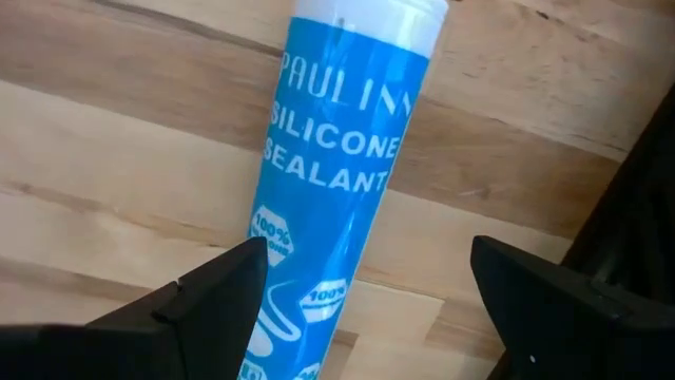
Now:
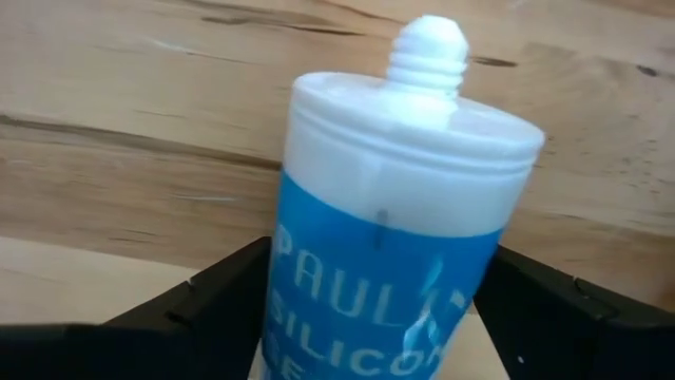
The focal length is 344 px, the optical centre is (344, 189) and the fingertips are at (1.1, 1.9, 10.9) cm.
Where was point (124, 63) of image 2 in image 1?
out of view
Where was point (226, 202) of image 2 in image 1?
[250, 83]
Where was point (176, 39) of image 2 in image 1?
out of view
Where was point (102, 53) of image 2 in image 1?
out of view
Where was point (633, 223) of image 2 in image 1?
[537, 129]
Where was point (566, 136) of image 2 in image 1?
[492, 56]
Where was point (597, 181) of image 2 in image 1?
[512, 92]
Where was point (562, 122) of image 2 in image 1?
[489, 45]
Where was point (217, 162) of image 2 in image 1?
[248, 49]
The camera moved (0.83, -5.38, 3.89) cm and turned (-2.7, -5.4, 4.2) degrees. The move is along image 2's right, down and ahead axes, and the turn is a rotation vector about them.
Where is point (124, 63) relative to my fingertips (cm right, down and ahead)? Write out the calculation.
In image 1: out of view, so can't triangulate
Depth ≈ 9.2 cm
Right of the camera = (x - centre x) * depth / focal length = (124 - 344) * 9.2 / 344 = -5.9 cm
Down from the camera = (y - centre y) * depth / focal length = (63 - 189) * 9.2 / 344 = -3.4 cm
From the fingertips = (right, down, depth) - fingertips = (-5.9, -3.4, 9.2) - (1.1, 1.9, 10.9) = (-7.0, -5.3, -1.7) cm
Between the fingers? no
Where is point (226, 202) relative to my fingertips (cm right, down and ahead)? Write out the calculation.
In image 1: (250, 83)
Lens distortion: small
Corrected for the turn = (250, 83) rotated by (2.7, 5.4, -4.2) degrees = (275, 74)
Parallax in y = 74 - 202 = -128 px
Pixels from centre = 74 - 189 = -115 px
Depth = (focal length * move down - pixels from centre * move ahead) / parallax = (344 * (-5.38) - (-115) * 3.89) / (-128) = (-1850.72 - (-447.35)) / (-128) = -1403.37 / (-128) = 11.0 cm
Right of the camera = (x - centre x) * depth / focal length = (226 - 344) * 11.0 / 344 = -3.8 cm
Down from the camera = (y - centre y) * depth / focal length = (202 - 189) * 11.0 / 344 = 0.4 cm
From the fingertips = (right, down, depth) - fingertips = (-3.8, 0.4, 11.0) - (1.1, 1.9, 10.9) = (-4.9, -1.5, 0.1) cm
Between the fingers? maybe
